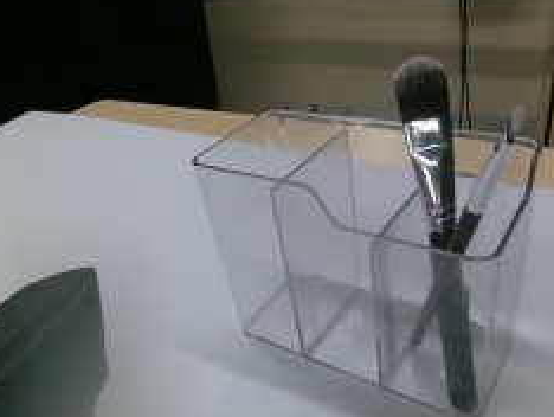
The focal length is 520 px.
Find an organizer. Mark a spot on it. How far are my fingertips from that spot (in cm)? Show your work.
Where the fingertips would meet: at (337, 282), depth ≈ 11.2 cm
Organizer: at (330, 261), depth ≈ 20.0 cm
Forward = object depth - fingertip depth = 20.0 - 11.2 = 8.8 cm
Right of the fingertips ≈ 0.4 cm
Down from the fingertips ≈ -0.3 cm
Distance = sqrt(forward^2 + right^2 + down^2) = sqrt(8.8^2 + 0.4^2 + (-0.3)^2) = 8.8 cm
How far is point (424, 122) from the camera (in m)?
0.203
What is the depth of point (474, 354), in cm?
18.8
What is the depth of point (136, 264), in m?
0.341
